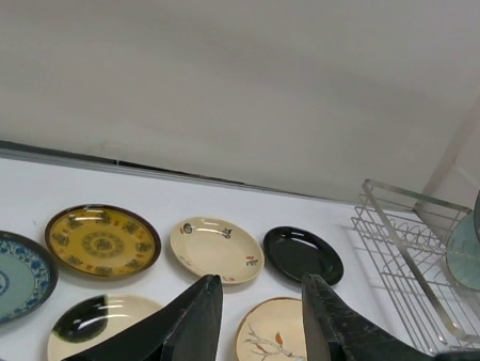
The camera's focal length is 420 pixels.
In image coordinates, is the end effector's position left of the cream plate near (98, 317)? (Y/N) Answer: N
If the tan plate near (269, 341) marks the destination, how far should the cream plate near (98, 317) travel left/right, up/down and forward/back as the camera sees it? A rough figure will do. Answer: 19 cm to the right, 4 cm down, 7 cm forward
